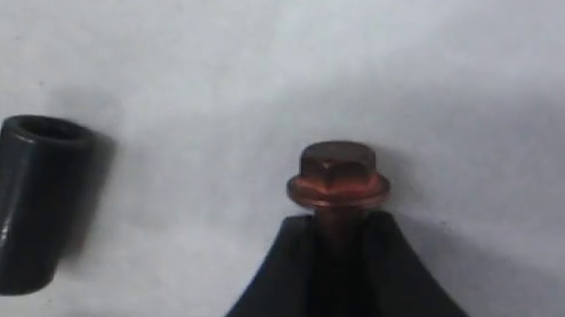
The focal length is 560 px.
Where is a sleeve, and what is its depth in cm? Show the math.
Position in the image: (26, 205)
Opposite edges: (4, 295), (55, 117)
Size in the image = √((55 − 4)² + (295 − 117)²) = 185 px
Actual size ≈ 3.6 cm
Distance from the camera = focal length × actual size ÷ size in the image = 560 × 3.6 ÷ 185 = 10.9 cm
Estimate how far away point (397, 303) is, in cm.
8.3
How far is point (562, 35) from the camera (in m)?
0.11
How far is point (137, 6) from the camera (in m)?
0.12
